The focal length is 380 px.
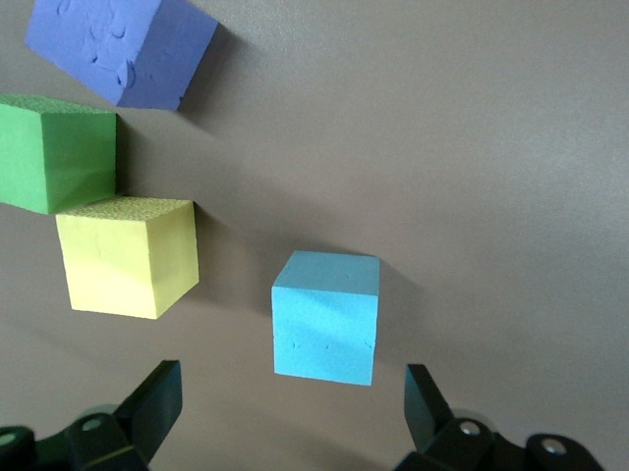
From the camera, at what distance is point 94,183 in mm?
258

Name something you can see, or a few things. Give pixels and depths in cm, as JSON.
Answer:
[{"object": "purple block", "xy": [122, 44], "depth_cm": 18.7}, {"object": "light blue block", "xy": [327, 315], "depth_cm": 21.2}, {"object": "yellow block", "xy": [128, 255], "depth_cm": 22.5}, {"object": "green block", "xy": [54, 151], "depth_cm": 22.1}]

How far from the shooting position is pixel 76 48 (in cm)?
19.2

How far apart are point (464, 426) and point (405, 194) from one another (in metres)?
0.16

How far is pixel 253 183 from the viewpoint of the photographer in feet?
0.85

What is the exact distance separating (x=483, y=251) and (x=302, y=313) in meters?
0.12

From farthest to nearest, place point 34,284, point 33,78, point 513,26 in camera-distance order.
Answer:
point 34,284, point 33,78, point 513,26

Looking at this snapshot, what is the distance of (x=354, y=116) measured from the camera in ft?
0.77

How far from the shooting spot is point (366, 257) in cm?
25.9

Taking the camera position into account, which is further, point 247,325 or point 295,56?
point 247,325

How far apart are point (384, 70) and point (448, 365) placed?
0.21 metres

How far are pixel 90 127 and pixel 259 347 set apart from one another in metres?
0.20

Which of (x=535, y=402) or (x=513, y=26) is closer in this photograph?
(x=513, y=26)

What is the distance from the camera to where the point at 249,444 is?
0.33 meters

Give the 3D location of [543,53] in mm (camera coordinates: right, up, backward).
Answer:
(124, 103, -207)

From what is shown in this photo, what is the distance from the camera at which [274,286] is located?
0.699 feet

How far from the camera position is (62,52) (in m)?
0.19

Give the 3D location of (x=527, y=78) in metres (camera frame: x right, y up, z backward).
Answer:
(0.118, 0.091, -0.212)
